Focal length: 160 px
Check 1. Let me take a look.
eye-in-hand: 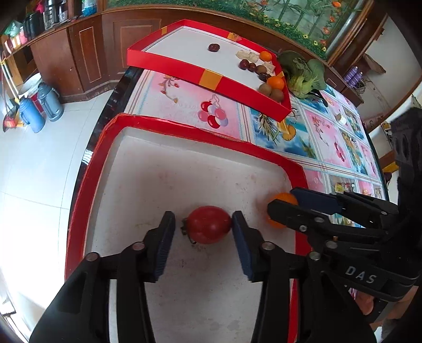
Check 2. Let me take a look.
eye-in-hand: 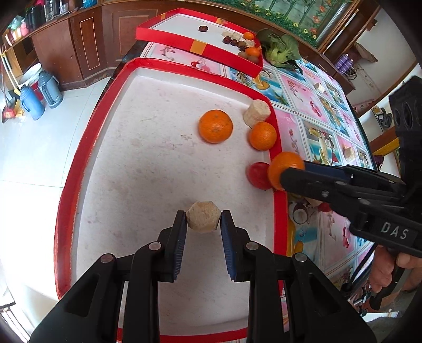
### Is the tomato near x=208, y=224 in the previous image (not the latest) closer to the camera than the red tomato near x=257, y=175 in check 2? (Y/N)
Y

